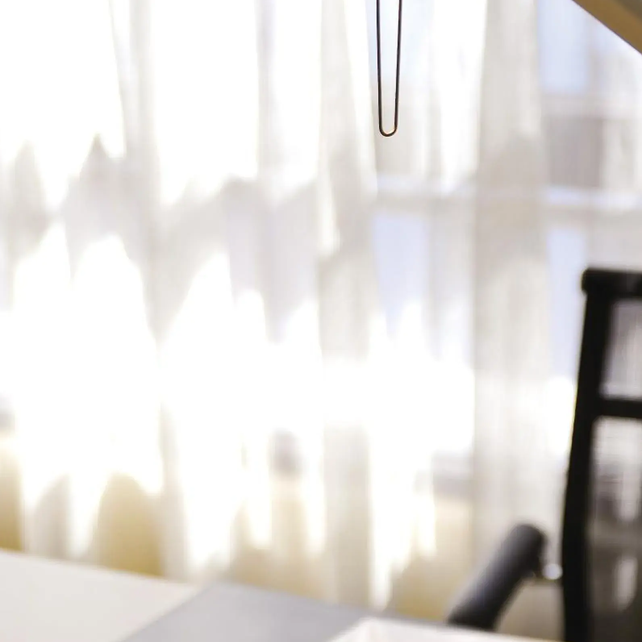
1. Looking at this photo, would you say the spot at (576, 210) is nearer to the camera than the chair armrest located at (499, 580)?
no
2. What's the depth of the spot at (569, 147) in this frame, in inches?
115.0 inches
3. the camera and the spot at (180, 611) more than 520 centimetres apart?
no
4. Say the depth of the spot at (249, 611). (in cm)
214.4 centimetres
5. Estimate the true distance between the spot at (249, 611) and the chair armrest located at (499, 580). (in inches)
11.8 inches
